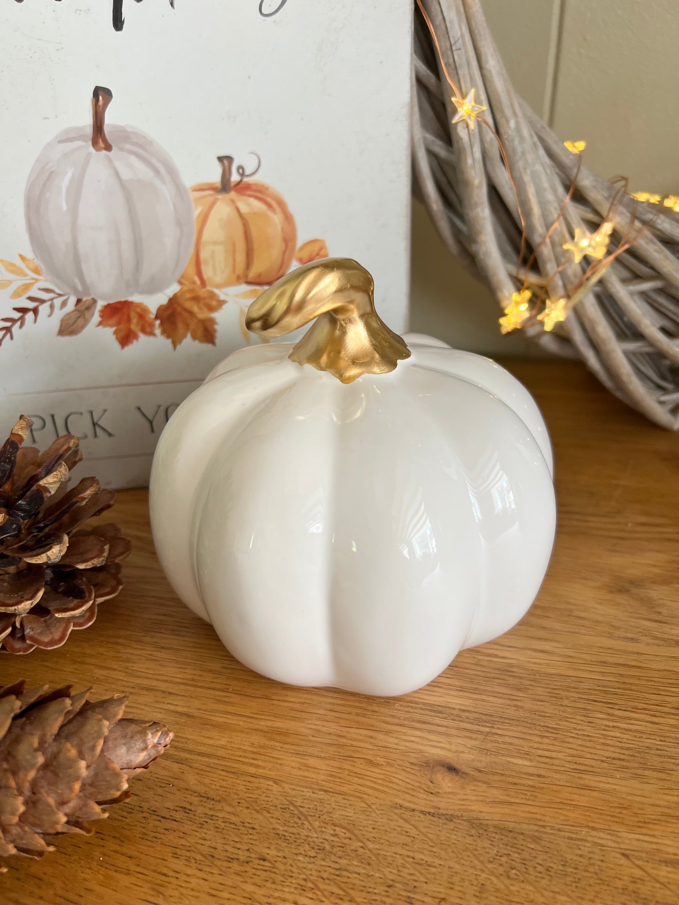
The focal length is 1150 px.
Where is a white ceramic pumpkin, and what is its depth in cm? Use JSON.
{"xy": [353, 494], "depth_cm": 32.3}
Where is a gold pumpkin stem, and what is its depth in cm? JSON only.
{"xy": [334, 316], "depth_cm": 34.6}
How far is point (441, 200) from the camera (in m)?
0.440
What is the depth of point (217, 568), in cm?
33.4
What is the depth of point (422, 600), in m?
0.323
